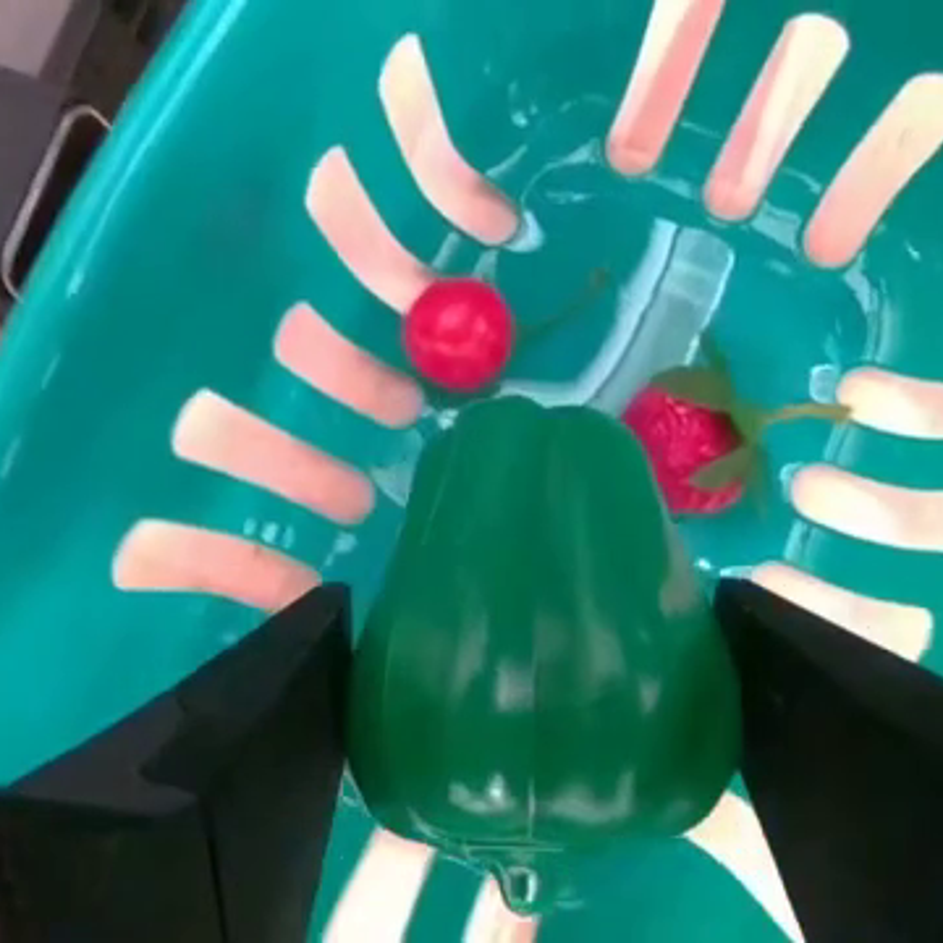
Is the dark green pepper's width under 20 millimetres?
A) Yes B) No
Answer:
B
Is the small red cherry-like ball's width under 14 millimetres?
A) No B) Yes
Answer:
A
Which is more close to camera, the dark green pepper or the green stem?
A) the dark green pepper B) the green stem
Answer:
A
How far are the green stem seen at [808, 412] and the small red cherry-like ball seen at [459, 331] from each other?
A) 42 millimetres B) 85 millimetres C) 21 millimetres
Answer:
B
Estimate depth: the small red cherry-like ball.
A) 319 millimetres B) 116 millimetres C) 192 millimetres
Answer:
C
